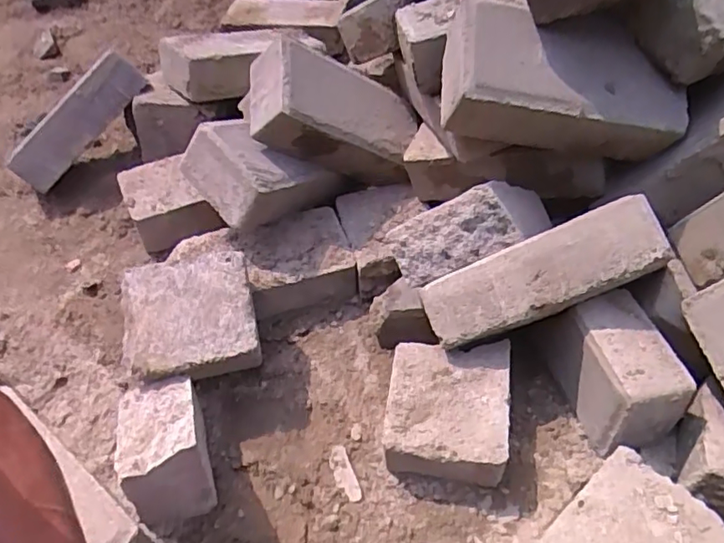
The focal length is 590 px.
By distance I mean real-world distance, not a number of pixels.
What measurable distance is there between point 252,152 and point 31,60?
70.6cm

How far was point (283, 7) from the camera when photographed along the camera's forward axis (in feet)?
3.030

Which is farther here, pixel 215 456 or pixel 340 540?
pixel 215 456

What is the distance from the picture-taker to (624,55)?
49.2cm

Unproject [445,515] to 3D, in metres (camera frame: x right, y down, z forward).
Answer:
(0.072, 0.212, 0.513)

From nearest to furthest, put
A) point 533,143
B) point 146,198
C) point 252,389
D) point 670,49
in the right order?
1. point 670,49
2. point 533,143
3. point 252,389
4. point 146,198

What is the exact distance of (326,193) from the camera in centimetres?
68.6

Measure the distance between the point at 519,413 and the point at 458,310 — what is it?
0.402 feet

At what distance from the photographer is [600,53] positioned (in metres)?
0.491

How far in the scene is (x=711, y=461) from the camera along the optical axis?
0.451 metres

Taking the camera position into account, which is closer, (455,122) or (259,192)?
(455,122)

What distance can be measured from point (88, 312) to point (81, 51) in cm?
62.3

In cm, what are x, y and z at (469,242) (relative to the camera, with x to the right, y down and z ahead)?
(9.8, -2.7, 53.4)

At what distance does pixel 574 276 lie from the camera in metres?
0.489

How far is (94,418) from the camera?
58.4 centimetres

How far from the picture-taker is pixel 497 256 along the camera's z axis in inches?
20.43

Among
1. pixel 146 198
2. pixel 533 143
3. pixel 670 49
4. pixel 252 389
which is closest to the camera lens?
pixel 670 49

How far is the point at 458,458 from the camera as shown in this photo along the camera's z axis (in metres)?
0.492

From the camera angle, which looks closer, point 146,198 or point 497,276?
point 497,276

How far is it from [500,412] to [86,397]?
405mm

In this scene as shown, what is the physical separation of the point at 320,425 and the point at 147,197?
1.192 feet

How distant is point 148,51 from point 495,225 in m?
0.853

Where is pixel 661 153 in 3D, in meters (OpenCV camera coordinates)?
(0.273, -0.107, 0.530)
